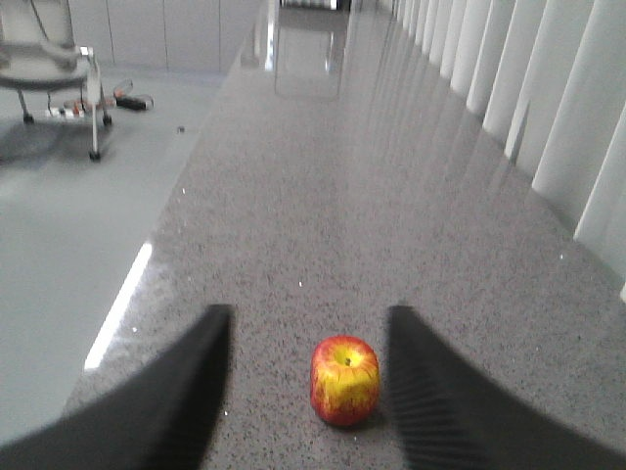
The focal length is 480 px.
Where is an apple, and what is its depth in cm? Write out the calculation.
Pixel: (344, 362)
Opposite edges: (310, 380), (379, 380)
Apparent size = 379 − 310 = 69 px
Real size ≈ 6.2 cm
Depth = focal length × real size ÷ apparent size = 480 × 6.2 ÷ 69 = 43.1 cm
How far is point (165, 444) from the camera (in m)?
0.074
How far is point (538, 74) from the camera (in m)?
0.937
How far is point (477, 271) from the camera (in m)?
0.685
